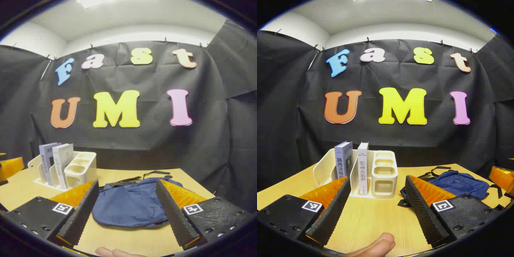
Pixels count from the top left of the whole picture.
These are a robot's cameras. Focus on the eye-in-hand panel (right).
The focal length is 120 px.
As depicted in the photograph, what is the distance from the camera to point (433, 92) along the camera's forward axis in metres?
0.776

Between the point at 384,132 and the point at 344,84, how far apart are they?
54.5 centimetres

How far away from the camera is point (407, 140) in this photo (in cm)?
78.4

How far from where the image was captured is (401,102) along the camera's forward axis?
801 mm

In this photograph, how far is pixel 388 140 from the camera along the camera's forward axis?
0.788m

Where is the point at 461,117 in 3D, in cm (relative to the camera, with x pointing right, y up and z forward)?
(57.5, 9.5, 71.3)

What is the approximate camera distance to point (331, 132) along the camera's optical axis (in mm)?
786

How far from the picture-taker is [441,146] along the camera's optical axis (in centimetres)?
76.2

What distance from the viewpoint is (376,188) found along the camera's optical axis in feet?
1.249

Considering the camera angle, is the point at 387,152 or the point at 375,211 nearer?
the point at 375,211

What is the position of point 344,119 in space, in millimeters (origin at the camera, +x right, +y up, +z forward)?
(-306, 78, 798)

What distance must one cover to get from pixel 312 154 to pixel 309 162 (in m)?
0.093

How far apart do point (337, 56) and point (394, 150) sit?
1130 millimetres

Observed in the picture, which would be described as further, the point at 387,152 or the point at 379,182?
the point at 387,152

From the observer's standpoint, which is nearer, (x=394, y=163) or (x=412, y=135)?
(x=394, y=163)

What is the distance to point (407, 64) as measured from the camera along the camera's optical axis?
80.6 centimetres

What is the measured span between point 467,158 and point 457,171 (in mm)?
296
